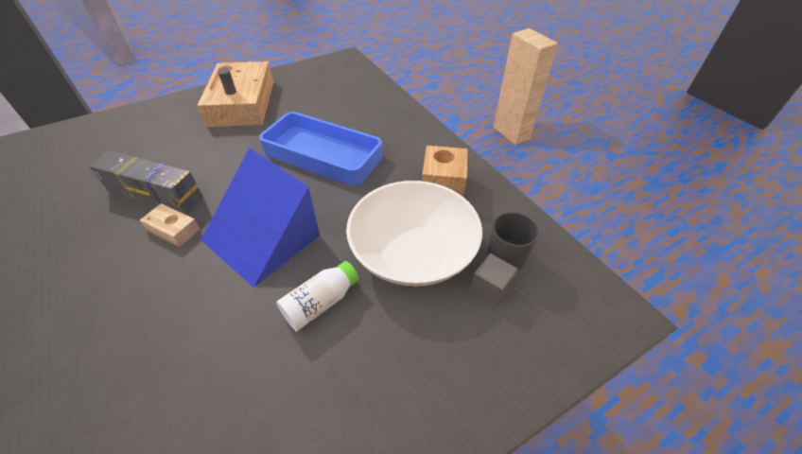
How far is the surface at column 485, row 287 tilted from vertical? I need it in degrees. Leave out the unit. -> 0
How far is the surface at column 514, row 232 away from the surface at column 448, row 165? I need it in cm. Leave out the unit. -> 14.3
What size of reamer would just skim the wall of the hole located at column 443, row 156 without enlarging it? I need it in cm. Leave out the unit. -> 3.3
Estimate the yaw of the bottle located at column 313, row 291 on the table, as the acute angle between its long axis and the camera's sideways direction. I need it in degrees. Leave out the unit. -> 43
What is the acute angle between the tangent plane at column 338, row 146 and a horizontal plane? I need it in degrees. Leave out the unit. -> 0
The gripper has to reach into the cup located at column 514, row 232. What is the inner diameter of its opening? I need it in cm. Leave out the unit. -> 5.4
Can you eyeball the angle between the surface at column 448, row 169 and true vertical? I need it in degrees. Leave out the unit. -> 90
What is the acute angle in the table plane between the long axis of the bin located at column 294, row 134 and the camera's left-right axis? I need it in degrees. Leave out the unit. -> 26
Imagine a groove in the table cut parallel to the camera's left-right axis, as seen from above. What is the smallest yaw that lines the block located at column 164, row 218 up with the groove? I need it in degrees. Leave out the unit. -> 28
